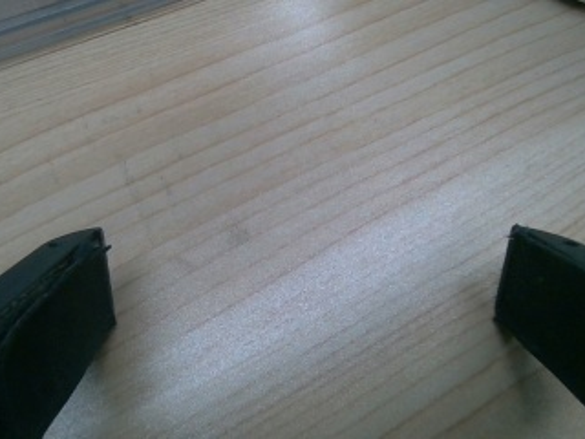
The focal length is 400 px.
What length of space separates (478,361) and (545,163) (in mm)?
63

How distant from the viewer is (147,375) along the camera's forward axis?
0.09 m

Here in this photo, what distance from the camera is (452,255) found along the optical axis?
106mm

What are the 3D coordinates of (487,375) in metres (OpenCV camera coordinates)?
(0.044, 0.035, 0.093)

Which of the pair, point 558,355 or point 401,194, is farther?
point 401,194

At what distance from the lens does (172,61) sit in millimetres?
132

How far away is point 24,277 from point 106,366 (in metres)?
0.04

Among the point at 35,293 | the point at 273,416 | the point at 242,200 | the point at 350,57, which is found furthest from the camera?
the point at 350,57

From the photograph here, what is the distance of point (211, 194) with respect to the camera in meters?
0.11

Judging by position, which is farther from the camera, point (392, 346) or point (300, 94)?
point (300, 94)

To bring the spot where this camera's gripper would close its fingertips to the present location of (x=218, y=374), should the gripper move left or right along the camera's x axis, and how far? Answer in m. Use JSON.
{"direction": "left", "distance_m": 0.018}

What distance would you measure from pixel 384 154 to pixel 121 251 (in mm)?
79

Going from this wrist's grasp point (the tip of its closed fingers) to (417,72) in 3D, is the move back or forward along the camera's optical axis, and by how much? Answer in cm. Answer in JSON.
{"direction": "forward", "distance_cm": 2.1}

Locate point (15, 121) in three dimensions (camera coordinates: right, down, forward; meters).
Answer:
(-0.087, -0.031, 0.117)

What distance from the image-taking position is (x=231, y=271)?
100 mm

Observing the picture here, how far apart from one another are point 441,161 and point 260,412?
8.4 cm

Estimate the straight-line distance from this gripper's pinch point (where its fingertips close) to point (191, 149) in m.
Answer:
0.04

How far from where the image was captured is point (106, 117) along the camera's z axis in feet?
0.39

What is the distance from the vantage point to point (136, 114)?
121mm

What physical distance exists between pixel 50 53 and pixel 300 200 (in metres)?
0.10

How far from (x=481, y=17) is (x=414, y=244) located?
0.318 ft

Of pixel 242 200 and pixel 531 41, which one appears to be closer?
pixel 242 200

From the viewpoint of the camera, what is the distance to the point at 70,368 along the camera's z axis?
0.07m

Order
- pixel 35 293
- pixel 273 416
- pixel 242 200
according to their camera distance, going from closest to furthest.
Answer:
pixel 35 293
pixel 273 416
pixel 242 200

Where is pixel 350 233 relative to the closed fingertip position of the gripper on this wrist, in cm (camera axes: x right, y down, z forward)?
(1.4, -0.4, -0.7)

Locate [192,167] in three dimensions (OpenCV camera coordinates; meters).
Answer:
(-0.029, -0.015, 0.113)

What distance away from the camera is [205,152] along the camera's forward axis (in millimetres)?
116
